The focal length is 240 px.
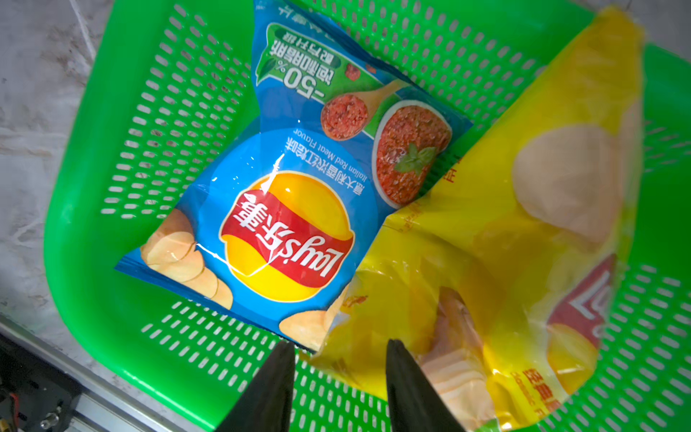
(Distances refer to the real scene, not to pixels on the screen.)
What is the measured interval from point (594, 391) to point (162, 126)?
333 millimetres

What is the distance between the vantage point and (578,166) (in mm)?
106

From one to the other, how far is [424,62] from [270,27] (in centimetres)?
9.6

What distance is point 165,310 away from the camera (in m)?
0.17

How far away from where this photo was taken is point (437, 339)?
0.367 ft

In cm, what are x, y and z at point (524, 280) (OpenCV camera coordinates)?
(8.9, 2.9, 11.6)

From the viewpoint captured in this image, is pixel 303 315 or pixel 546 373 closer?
pixel 546 373

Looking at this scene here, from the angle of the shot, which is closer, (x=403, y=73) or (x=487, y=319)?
(x=487, y=319)

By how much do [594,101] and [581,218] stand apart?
4.7 centimetres

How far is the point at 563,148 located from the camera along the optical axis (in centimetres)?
10.8

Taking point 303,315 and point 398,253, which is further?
point 303,315

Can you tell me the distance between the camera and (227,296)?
158 mm

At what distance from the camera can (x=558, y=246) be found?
0.11 m

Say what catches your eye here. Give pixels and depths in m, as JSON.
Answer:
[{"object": "yellow bag", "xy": [505, 243], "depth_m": 0.120}, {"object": "blue chip bag", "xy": [284, 210], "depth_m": 0.137}, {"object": "green basket", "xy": [90, 232], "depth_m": 0.147}]

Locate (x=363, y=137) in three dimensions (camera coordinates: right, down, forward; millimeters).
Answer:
(13, -41, 137)

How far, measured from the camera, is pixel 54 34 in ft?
0.77

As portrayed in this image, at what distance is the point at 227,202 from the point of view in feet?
0.46

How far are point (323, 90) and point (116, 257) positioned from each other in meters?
0.17
